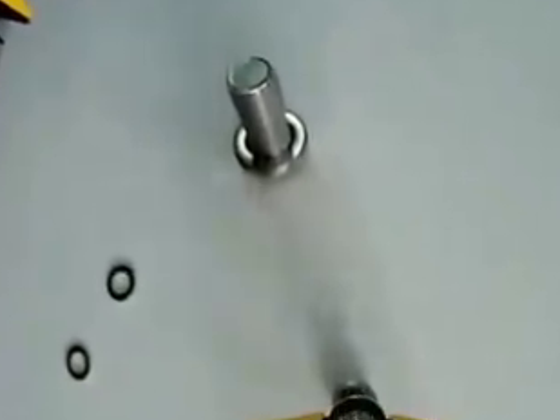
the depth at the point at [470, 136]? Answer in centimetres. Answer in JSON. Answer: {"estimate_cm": 18.7}
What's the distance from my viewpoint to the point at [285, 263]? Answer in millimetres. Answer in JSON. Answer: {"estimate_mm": 179}
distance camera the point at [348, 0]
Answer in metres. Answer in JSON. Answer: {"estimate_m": 0.235}
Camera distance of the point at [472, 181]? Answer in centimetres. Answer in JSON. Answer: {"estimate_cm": 17.8}
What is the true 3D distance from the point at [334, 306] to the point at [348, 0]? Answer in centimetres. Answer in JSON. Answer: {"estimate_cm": 20.2}
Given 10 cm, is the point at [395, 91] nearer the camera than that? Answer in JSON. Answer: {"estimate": false}
